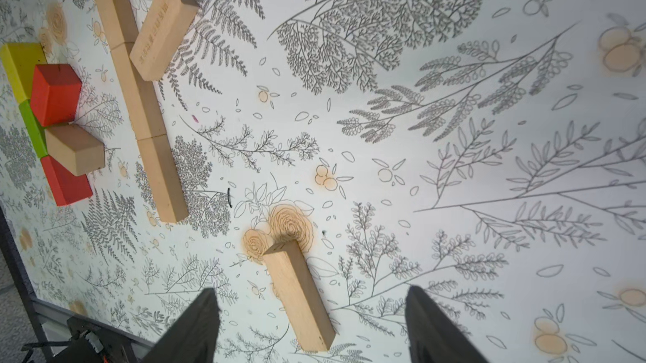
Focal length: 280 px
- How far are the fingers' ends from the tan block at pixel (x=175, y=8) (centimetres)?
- 19.4 cm
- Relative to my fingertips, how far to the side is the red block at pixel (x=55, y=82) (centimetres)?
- 26.1 cm to the left
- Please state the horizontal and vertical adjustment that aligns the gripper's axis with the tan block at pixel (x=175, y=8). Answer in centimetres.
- 9.5 cm to the left and 7.9 cm up
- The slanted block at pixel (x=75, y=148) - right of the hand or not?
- Nope
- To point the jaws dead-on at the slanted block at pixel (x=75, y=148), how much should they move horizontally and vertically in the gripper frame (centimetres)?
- 24.8 cm to the left and 4.9 cm down
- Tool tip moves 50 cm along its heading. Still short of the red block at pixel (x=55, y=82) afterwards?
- Nope
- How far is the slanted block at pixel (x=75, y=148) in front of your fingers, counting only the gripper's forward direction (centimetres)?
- 19.6 cm
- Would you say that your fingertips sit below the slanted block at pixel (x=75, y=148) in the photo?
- Yep
